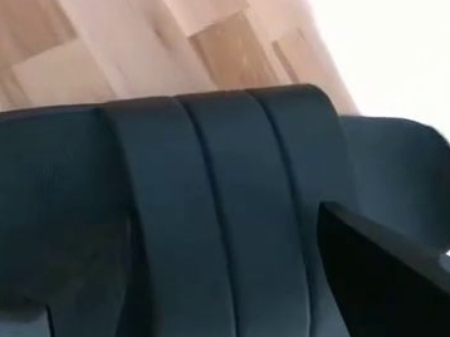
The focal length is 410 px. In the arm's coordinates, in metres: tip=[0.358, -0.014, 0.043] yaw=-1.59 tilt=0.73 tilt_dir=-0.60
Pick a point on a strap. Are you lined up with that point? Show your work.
Strap: pixel (223, 210)
Going straight down, the gripper lands at: (227, 218)
Offset right in the image ~ -0.001 m
Offset up in the image ~ 0.002 m
Image right, in the arm's axes = (cos(yaw), sin(yaw)) = (cos(-1.59), sin(-1.59)) = (-0.019, -1.000)
Image up, in the arm's axes = (-sin(yaw), cos(yaw)) = (1.000, -0.019)
Move = offset right * image right + offset up * image up = -0.001 * (-0.019, -1.000) + 0.002 * (1.000, -0.019) = (0.002, 0.001) m
New position = tip + move = (0.358, -0.014) + (0.002, 0.001) = (0.360, -0.013) m
Length of the move = sqrt(0.002**2 + 0.001**2) = 0.002 m
Lined up (within 0.02 m)? 0.002 < 0.02, so yes
